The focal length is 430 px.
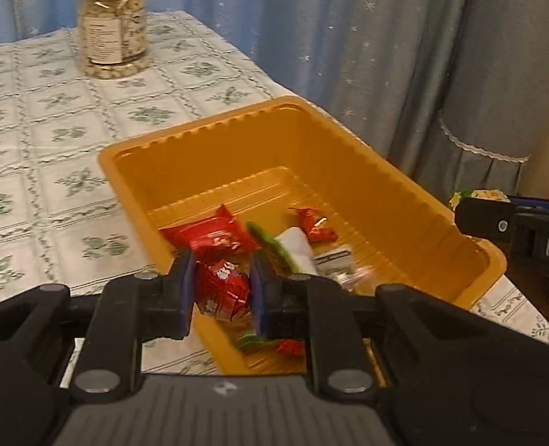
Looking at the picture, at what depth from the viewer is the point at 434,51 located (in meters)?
1.232

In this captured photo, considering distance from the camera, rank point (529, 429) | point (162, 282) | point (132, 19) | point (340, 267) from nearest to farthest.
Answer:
point (529, 429)
point (162, 282)
point (340, 267)
point (132, 19)

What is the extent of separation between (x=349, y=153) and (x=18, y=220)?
309 mm

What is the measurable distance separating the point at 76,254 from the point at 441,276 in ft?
0.981

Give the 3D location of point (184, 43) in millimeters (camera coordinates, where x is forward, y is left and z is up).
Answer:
(632, 140, 282)

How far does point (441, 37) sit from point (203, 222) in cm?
117.7

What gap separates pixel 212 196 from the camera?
0.406m

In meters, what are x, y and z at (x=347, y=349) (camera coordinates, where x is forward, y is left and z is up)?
(0.076, -0.014, -0.023)

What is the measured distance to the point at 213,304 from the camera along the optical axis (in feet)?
0.471

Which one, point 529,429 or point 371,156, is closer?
point 529,429

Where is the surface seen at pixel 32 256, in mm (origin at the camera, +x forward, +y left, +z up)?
(323, 201, -34)

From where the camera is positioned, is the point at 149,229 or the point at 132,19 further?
the point at 132,19

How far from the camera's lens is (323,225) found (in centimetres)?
37.4

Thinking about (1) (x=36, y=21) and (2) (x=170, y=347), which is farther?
(1) (x=36, y=21)

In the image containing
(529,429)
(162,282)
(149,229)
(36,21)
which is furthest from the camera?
(36,21)

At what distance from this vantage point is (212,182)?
40.7 centimetres

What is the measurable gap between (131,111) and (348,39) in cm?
92.3

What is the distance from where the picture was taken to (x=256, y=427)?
0.186 feet

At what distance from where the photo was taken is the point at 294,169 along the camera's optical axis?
0.441 metres

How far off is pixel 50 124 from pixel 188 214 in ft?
0.723

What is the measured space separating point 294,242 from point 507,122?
113.3 centimetres

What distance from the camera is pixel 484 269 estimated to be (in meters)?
0.294

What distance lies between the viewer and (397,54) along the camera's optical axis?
1230 millimetres
